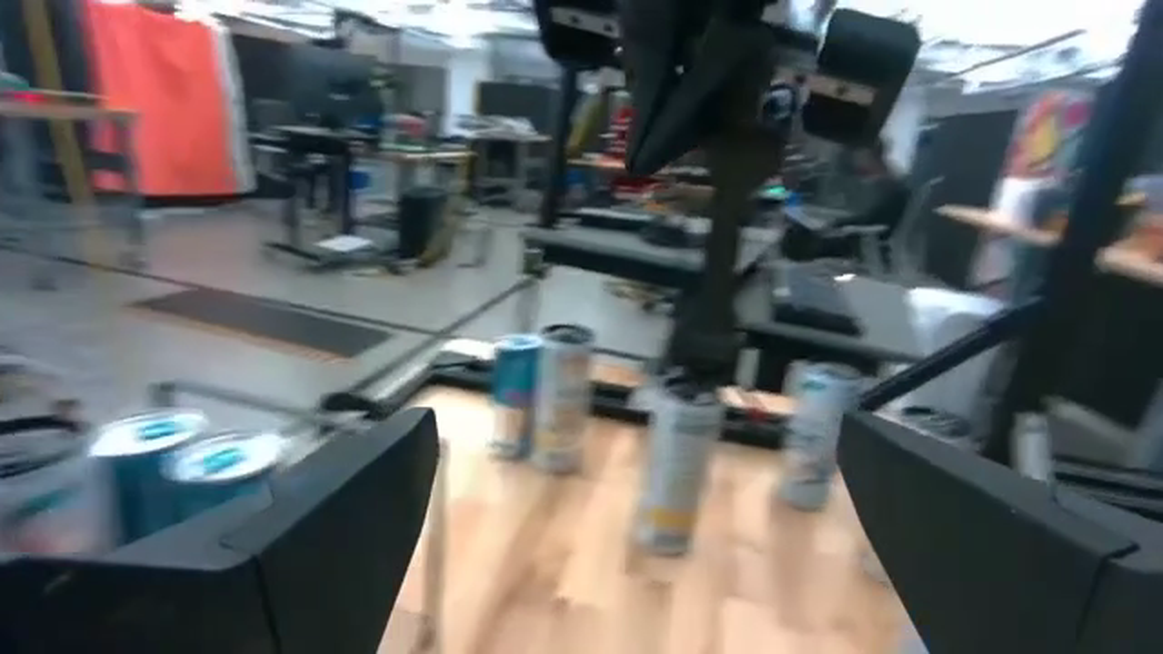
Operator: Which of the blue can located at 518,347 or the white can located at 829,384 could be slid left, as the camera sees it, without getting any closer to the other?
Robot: the blue can
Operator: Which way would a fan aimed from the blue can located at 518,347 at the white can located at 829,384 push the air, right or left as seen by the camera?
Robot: right
